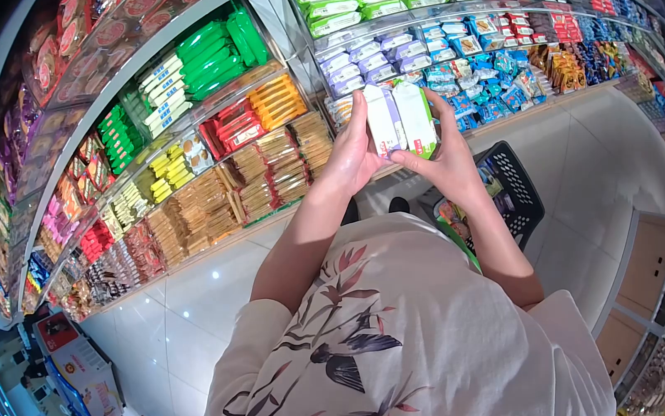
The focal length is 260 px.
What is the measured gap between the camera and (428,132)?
0.921ft

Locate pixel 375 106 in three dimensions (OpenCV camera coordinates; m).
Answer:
(0.050, -0.122, 0.284)

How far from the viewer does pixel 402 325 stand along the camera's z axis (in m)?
0.19

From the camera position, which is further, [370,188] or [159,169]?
[370,188]

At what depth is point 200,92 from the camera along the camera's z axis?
381mm

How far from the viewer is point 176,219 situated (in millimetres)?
946

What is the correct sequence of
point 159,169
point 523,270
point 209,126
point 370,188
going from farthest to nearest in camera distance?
point 370,188, point 159,169, point 209,126, point 523,270

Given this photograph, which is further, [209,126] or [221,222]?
[221,222]

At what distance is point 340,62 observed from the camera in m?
0.62

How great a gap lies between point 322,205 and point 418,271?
0.467 ft

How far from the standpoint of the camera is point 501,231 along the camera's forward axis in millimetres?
272

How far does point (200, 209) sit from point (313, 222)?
72.5cm

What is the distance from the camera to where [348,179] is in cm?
31.6

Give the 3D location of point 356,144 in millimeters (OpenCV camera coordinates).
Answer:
(28, -76, 297)

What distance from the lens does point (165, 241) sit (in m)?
0.90

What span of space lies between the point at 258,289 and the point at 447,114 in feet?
1.13

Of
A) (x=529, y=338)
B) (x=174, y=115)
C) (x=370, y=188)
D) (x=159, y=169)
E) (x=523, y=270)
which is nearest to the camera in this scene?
(x=529, y=338)

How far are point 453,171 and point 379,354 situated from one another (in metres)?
0.21

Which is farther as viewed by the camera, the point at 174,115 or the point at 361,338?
the point at 174,115

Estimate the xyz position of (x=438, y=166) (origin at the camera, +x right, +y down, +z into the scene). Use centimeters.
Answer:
(12.3, -4.9, 27.8)

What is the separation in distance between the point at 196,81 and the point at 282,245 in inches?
13.19

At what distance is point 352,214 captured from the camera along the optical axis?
4.559 ft

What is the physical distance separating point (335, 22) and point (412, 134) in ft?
0.92
